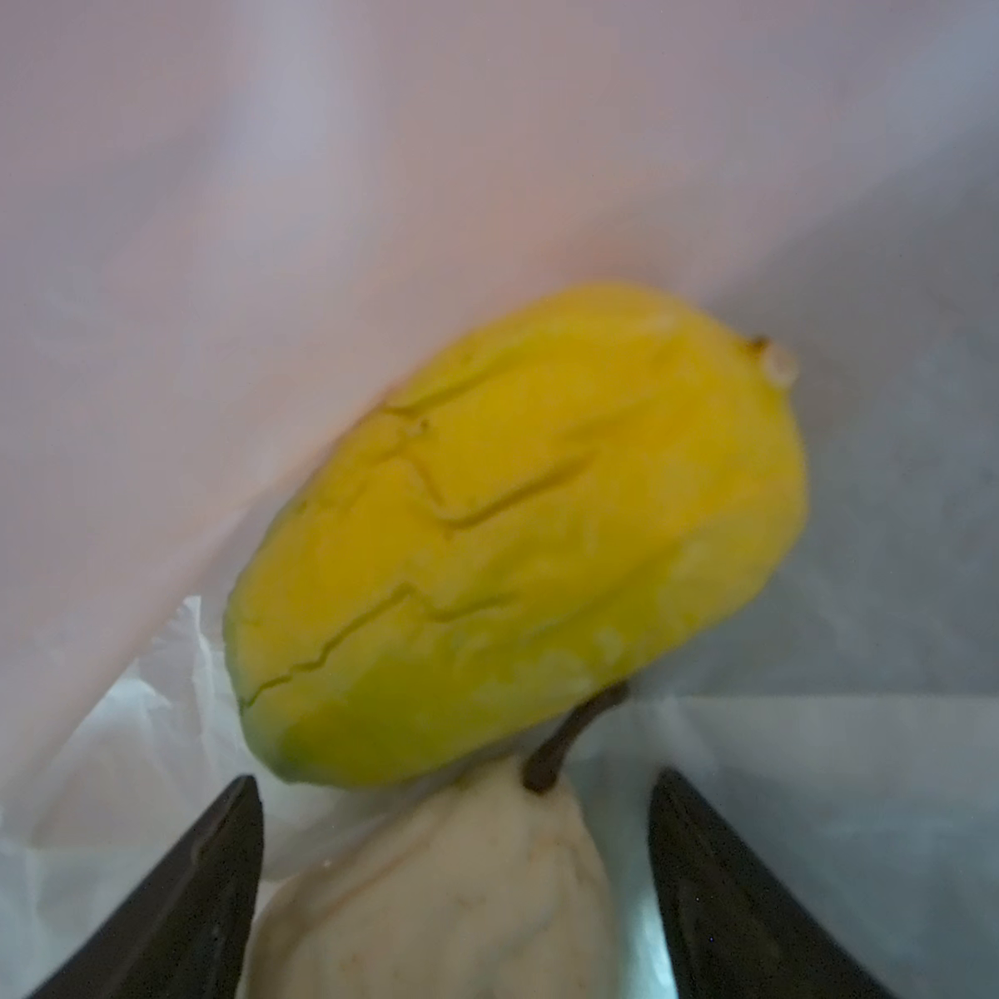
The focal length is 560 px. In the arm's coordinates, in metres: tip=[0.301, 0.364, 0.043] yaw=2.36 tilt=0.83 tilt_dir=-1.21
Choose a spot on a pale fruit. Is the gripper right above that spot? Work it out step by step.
Pale fruit: pixel (438, 898)
Spot straight below the gripper: (443, 805)
Offset right in the picture: about 0.008 m
Offset up in the picture: about -0.006 m
Picture right, in the arm's axes = (cos(yaw), sin(yaw)) = (cos(2.36), sin(2.36)) = (-0.710, 0.704)
Picture up, in the arm's axes = (-sin(yaw), cos(yaw)) = (-0.704, -0.710)
Move = offset right * picture right + offset up * picture up = 0.008 * (-0.710, 0.704) + (-0.006) * (-0.704, -0.710) = (-0.001, 0.010) m
Target = tip + move = (0.301, 0.364) + (-0.001, 0.010) = (0.300, 0.374) m
Distance to move = sqrt((-0.001)^2 + 0.010^2) = 0.010 m
Lined up (within 0.02 m)? 0.010 < 0.02, so yes
